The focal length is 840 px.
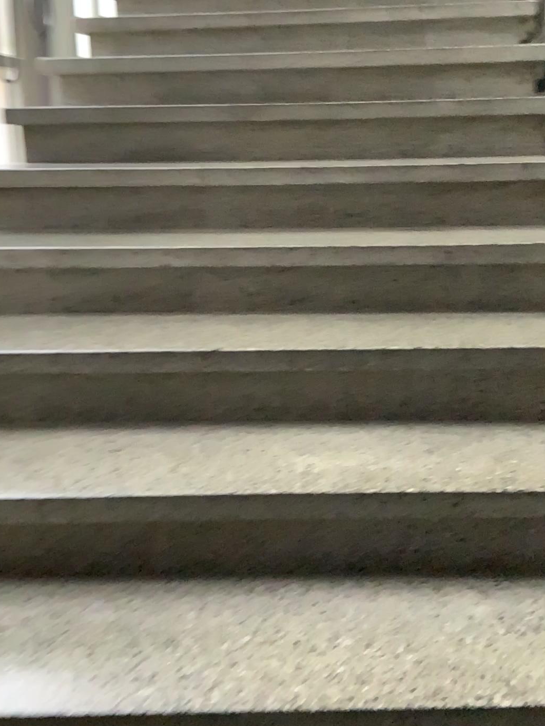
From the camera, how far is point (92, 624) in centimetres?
130

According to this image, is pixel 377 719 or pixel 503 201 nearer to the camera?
pixel 377 719

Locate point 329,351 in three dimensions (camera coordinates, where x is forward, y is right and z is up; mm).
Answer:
(1648, 112, 22)

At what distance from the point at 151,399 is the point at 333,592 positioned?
1.82 feet

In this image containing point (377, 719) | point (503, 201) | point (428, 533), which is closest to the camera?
point (377, 719)

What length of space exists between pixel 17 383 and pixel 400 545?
82 centimetres

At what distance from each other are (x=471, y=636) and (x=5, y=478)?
2.60 feet

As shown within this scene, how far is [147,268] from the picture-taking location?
1914 mm

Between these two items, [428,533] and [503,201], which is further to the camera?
[503,201]

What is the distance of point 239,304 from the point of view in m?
1.93

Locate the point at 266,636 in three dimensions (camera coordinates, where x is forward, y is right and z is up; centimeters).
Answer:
(126, -1, -40)

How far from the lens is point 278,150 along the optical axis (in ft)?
7.42

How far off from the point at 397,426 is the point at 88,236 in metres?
0.92

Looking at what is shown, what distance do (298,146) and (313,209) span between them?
25 cm

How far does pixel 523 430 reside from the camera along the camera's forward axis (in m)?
1.59

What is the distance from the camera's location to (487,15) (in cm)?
279

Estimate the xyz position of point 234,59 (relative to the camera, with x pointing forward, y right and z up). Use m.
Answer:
(2.79, -0.13, 1.02)

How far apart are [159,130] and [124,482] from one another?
4.41 feet

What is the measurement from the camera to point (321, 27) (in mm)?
2868

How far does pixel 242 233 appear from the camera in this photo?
6.92 ft

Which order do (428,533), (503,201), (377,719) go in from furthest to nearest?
(503,201), (428,533), (377,719)

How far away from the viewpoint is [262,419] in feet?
5.52
